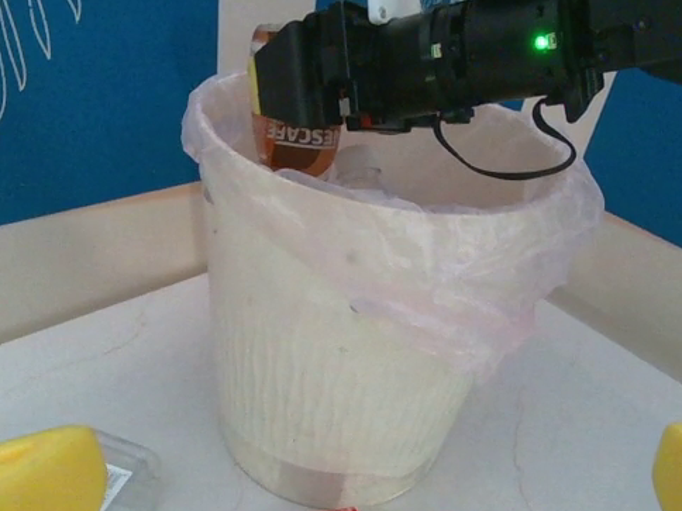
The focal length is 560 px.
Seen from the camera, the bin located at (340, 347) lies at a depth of 339 mm.
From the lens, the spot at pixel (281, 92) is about 319 mm away.
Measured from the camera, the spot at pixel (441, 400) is 398 mm away.
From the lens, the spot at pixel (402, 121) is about 333 mm away.
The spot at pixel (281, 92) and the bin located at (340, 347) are 155 mm apart.
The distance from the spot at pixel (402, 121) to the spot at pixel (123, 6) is 310 mm.
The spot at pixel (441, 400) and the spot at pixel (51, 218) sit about 407 mm from each other.
